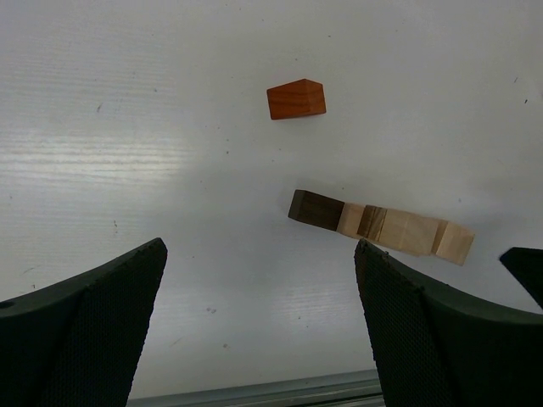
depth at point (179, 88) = 302 mm
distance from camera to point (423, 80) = 364 mm
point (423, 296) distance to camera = 84 mm
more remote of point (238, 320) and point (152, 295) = point (238, 320)
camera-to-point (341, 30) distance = 336 mm
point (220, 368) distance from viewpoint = 334 mm
